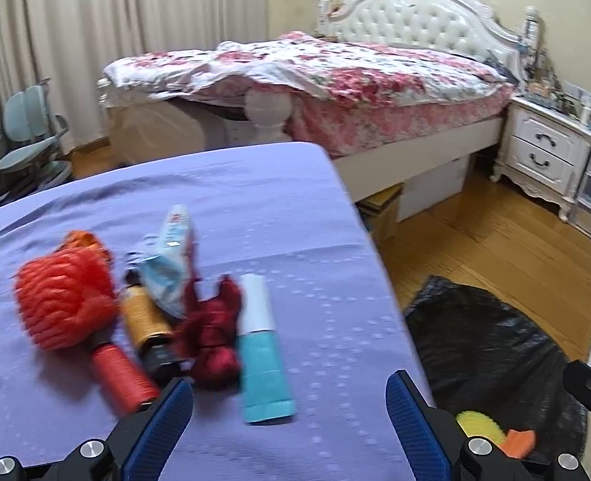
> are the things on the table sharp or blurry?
blurry, looks like motion blur
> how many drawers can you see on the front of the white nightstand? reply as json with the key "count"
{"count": 2}
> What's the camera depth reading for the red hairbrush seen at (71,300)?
0.153 meters.
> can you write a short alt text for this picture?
a gripper reaches over a purple-covered table with a small pile of mixed items, in a bedroom.
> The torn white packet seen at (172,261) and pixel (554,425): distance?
0.411 meters.
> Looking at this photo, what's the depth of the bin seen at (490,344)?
0.349 meters.
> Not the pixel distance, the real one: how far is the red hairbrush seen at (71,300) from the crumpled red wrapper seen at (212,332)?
0.084 meters.
